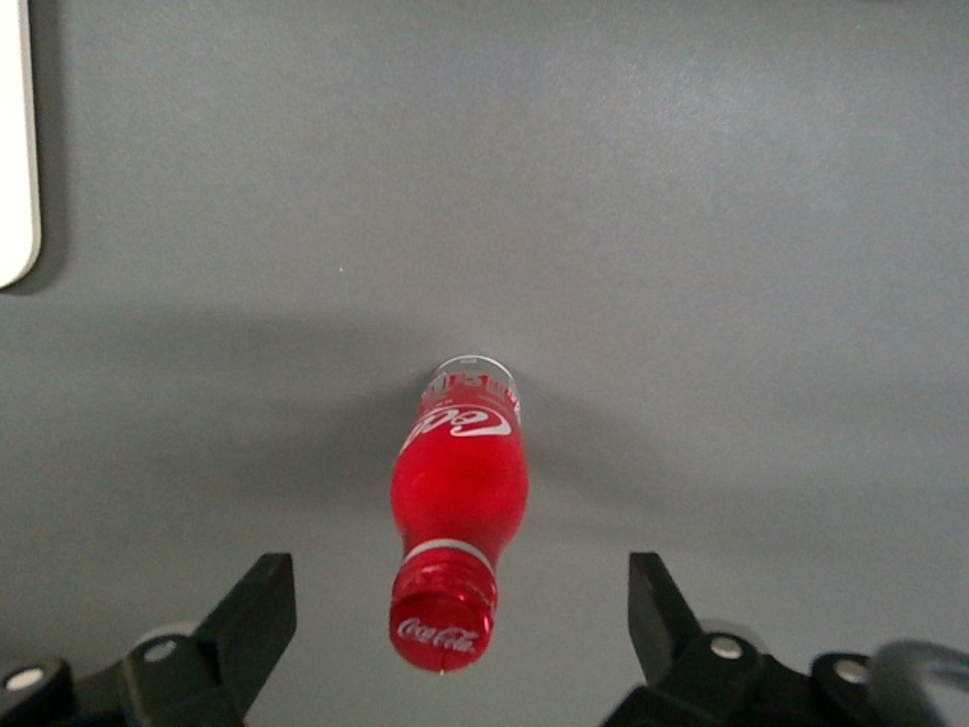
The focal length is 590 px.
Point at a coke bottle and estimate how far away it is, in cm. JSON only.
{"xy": [461, 508], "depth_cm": 17.4}
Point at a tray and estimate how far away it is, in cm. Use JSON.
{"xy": [14, 152], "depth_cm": 28.6}
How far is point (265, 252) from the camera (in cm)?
30.3
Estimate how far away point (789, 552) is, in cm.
34.9
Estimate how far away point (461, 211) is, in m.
0.298
